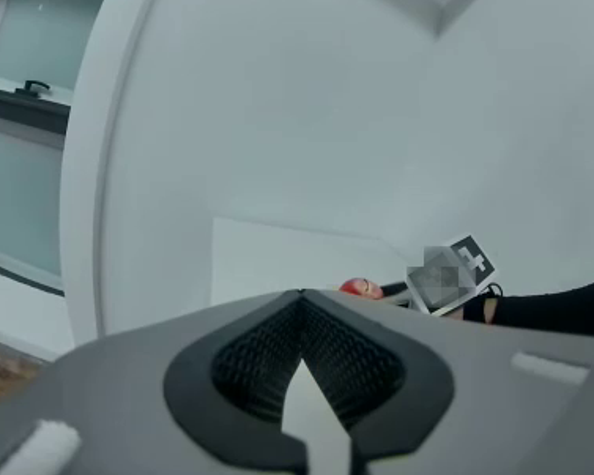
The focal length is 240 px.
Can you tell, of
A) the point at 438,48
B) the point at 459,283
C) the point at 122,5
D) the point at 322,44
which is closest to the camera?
the point at 459,283

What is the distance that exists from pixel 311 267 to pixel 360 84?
1.860 feet

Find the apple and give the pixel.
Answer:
(360, 287)

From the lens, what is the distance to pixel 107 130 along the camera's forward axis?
47.4 cm

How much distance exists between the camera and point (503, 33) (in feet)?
1.28

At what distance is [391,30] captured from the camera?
560 millimetres

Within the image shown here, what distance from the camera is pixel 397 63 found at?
61.8cm

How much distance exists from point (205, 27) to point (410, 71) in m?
0.68

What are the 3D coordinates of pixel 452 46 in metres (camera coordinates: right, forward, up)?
(0.552, 0.553, 0.632)

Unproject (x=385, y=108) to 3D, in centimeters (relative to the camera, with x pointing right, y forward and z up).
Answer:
(29.7, 67.8, 42.0)

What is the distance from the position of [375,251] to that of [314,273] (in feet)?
0.99

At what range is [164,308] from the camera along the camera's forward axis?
76.7cm

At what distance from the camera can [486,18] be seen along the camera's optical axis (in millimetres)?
420

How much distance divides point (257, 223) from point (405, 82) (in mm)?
693

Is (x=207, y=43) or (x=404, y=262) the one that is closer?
(x=207, y=43)

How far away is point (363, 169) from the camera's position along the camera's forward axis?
75.2cm

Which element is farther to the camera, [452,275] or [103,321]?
[103,321]

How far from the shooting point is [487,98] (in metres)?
0.49
